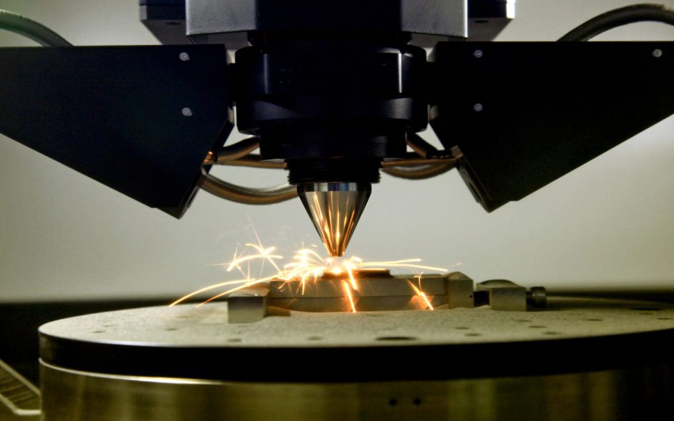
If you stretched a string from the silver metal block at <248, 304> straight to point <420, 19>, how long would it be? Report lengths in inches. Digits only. 7.9
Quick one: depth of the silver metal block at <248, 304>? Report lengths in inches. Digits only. 28.4
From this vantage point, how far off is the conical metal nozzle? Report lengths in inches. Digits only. 30.6
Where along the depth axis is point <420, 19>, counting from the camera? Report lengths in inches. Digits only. 29.0
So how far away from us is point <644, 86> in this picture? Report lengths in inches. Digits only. 30.2
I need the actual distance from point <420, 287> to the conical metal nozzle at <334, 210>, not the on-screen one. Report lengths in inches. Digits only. 2.9
